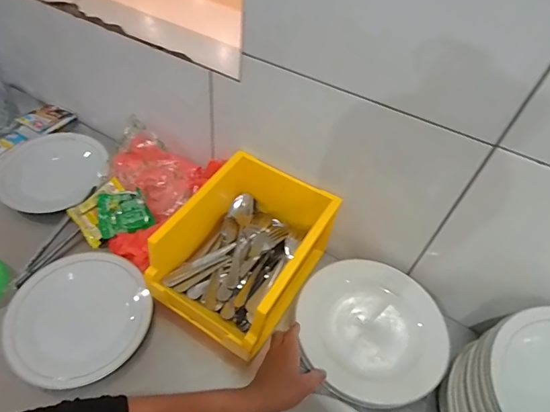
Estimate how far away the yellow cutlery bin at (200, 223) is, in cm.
65.8
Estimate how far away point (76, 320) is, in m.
0.64
